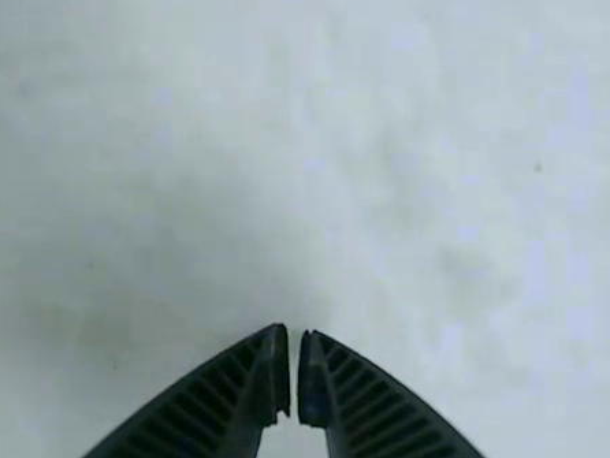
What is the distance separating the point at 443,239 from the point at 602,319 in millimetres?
35

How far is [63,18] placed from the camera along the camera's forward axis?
0.107 meters

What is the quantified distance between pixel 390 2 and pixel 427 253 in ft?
0.146

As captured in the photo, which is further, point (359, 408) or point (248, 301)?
point (248, 301)

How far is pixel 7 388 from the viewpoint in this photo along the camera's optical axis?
0.133 m

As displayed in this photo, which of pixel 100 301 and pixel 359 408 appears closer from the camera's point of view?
pixel 359 408

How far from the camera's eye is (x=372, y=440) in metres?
0.094

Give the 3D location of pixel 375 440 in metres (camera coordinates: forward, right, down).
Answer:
(0.094, 0.011, 0.033)

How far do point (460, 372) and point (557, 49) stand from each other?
0.206 ft

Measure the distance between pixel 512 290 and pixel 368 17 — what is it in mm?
57

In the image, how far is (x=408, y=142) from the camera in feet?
0.358

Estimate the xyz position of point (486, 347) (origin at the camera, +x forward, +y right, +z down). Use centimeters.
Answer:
(12.1, 3.6, 2.4)

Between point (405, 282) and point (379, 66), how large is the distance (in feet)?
0.132

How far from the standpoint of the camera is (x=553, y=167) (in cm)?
10.9

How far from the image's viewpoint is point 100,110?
112 millimetres

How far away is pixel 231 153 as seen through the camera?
0.369 ft

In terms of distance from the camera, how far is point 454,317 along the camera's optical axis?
0.120 m

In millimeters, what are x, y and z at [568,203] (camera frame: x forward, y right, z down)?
(110, 47, -5)

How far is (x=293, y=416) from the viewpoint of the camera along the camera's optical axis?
0.424 feet

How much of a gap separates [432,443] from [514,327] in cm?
3.7
